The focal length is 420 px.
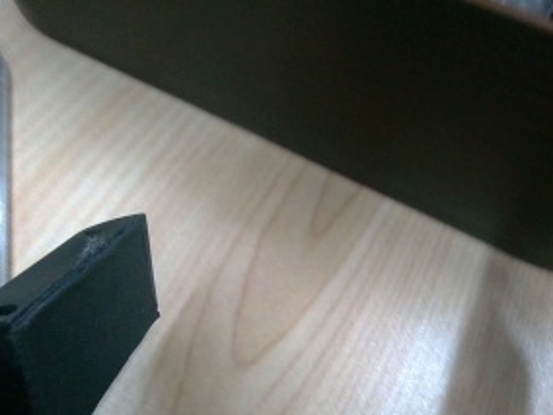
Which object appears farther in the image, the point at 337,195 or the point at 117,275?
the point at 337,195

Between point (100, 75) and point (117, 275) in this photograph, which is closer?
point (117, 275)

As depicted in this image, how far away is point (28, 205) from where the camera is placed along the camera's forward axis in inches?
4.82

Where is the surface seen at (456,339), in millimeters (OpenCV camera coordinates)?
(45, 33, 100)

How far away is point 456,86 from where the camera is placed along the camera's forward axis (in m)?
0.080

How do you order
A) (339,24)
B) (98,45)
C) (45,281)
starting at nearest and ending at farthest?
1. (45,281)
2. (339,24)
3. (98,45)

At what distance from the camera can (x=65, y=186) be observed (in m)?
0.126

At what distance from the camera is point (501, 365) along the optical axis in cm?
9.7

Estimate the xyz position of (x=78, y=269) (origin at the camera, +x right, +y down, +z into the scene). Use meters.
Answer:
(-0.030, 0.009, 0.067)

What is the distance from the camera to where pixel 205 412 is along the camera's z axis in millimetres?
95

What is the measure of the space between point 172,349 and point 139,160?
5.7 centimetres

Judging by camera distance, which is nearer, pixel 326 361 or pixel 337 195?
pixel 326 361

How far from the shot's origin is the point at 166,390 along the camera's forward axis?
0.319ft

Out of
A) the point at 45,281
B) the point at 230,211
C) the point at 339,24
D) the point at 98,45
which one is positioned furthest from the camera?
the point at 98,45

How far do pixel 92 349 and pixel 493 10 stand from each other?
0.084 metres

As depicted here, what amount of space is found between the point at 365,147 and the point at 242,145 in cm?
4.1

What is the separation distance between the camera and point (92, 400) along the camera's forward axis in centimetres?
6.9

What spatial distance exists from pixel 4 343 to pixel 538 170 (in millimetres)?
97

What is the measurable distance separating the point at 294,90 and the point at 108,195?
0.060m

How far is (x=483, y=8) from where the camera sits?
0.220ft

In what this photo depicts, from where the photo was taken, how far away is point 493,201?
98 mm

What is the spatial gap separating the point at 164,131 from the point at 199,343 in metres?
0.067

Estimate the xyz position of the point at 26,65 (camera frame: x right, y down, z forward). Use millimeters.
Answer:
(-83, -47, 150)
